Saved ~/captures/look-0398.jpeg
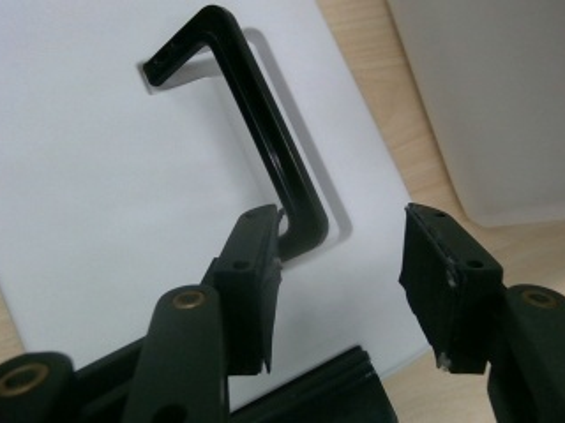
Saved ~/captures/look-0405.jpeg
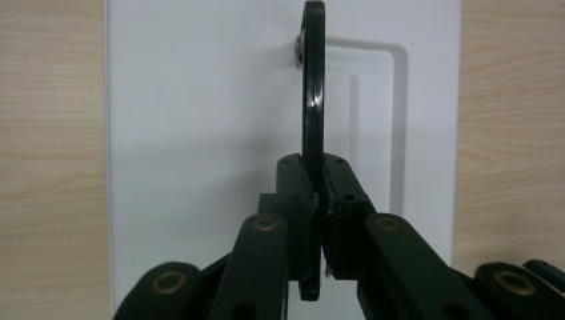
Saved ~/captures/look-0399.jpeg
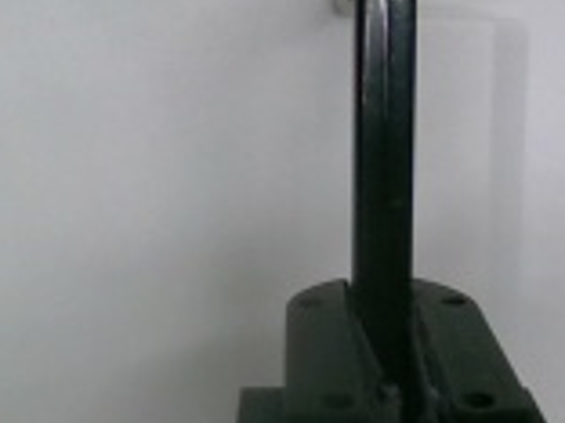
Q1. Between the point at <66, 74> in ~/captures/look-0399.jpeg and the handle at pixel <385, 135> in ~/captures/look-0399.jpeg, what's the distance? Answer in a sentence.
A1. The point at <66, 74> in ~/captures/look-0399.jpeg and the handle at pixel <385, 135> in ~/captures/look-0399.jpeg sit about 10.3 cm from each other.

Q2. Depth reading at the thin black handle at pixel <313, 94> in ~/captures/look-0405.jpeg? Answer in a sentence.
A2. The photo places the thin black handle at pixel <313, 94> in ~/captures/look-0405.jpeg at a depth of 9.6 cm.

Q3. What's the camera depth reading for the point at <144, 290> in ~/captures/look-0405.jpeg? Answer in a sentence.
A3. The depth of the point at <144, 290> in ~/captures/look-0405.jpeg is 5.5 cm.

